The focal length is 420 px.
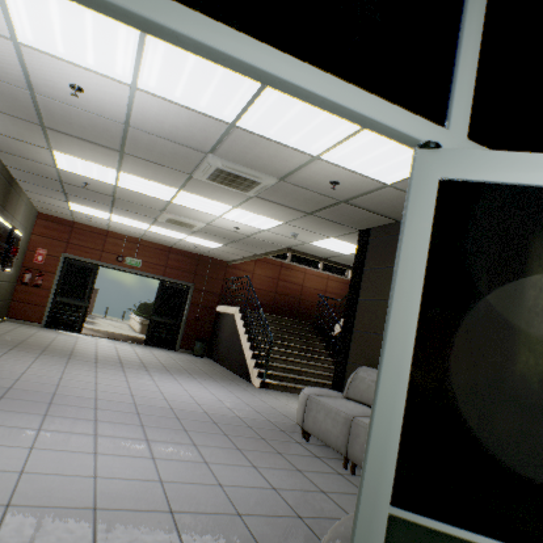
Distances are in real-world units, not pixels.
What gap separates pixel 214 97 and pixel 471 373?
11.2ft

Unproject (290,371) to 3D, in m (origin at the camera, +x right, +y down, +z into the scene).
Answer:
(0.47, 2.47, 10.49)

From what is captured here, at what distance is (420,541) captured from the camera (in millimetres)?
1086

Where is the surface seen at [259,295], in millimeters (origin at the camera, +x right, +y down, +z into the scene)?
(-447, 833, 14981)

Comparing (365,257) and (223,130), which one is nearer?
(223,130)

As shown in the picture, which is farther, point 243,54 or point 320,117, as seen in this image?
point 320,117

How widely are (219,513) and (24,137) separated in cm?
567

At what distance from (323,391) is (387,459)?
201 inches

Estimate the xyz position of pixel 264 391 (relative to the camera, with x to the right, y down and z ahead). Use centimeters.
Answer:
(-16, 259, 921)

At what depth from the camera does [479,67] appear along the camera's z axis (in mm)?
1386

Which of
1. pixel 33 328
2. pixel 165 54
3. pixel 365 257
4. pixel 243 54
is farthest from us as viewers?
pixel 33 328

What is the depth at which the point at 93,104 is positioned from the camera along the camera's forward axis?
14.6ft

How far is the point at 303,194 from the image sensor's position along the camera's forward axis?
5.96m

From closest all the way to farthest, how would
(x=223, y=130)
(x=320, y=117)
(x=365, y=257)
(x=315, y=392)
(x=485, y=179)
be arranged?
(x=485, y=179) → (x=320, y=117) → (x=223, y=130) → (x=315, y=392) → (x=365, y=257)

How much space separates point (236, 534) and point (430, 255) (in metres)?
2.48

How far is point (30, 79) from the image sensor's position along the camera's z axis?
417cm

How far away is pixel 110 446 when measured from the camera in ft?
12.8

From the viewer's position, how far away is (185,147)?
5.11m

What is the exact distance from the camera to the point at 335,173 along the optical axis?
4974 millimetres

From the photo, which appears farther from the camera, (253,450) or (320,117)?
(253,450)

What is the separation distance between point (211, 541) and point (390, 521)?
6.48ft

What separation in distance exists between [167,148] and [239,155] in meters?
0.99

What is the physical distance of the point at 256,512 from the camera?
3203mm
